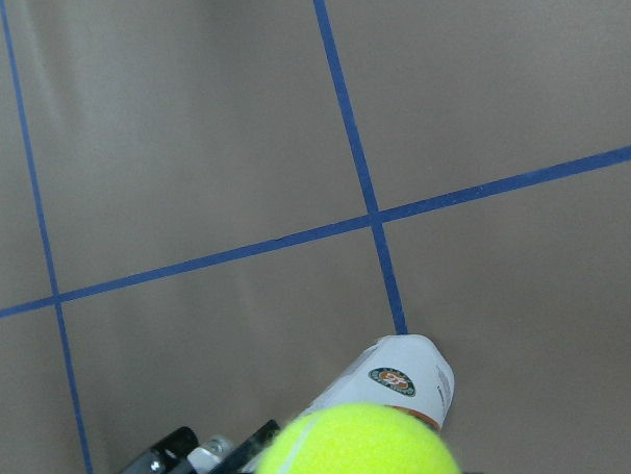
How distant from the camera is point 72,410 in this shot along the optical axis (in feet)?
1.842

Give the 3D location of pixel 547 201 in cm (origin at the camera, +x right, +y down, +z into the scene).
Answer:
(17.2, -2.6, 35.5)

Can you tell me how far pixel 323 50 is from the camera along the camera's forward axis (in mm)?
421

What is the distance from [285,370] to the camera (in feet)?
1.470

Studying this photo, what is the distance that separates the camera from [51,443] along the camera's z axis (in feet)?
1.896

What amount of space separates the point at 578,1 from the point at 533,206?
0.493 feet

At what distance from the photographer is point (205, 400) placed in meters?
0.486

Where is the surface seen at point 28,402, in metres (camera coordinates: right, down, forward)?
(-0.352, 0.203, 0.591)

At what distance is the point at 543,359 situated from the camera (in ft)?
1.183

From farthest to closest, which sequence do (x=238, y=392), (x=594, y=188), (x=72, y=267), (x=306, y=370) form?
(x=72, y=267), (x=238, y=392), (x=306, y=370), (x=594, y=188)

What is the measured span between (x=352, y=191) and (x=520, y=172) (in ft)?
0.440

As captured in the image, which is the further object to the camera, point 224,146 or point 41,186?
point 41,186

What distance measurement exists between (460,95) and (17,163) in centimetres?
52.2

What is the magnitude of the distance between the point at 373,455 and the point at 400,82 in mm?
329

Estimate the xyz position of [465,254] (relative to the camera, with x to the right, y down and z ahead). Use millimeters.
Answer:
(119, 14, 380)

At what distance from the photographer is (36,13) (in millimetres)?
562

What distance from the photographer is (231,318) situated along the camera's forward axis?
470 mm

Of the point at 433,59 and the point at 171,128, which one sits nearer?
the point at 433,59

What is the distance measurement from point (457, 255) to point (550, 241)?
68mm

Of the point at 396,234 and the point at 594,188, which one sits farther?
the point at 396,234

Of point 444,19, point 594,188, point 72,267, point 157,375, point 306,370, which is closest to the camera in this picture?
point 594,188

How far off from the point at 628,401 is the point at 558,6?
0.288 meters

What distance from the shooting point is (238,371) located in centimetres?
46.9
